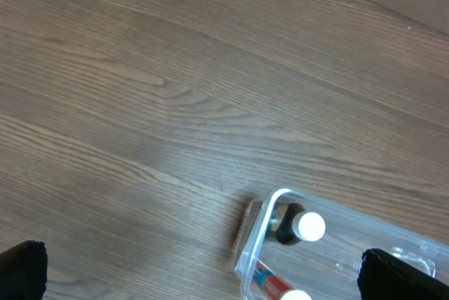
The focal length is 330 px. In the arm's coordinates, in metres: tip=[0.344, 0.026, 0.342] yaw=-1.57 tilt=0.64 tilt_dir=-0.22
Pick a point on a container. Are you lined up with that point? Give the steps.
Container: at (318, 265)
Where the gripper would land if it went straight down: (156, 212)
Gap right in the picture ≈ 0.227 m
Gap up in the picture ≈ -0.071 m
Picture right, in the arm's axes = (cos(yaw), sin(yaw)) = (cos(-1.57), sin(-1.57)) = (0.001, -1.000)
Picture up, in the arm's axes = (-sin(yaw), cos(yaw)) = (1.000, 0.001)
Move = gap right * picture right + gap up * picture up = 0.227 * (0.001, -1.000) + (-0.071) * (1.000, 0.001) = (-0.071, -0.227) m
Target = tip + move = (0.344, 0.026) + (-0.071, -0.227) = (0.273, -0.201) m
Distance to move = sqrt((-0.071)^2 + (-0.227)^2) = 0.238 m
Lined up (within 0.02 m)? 0.238 >= 0.02, so no
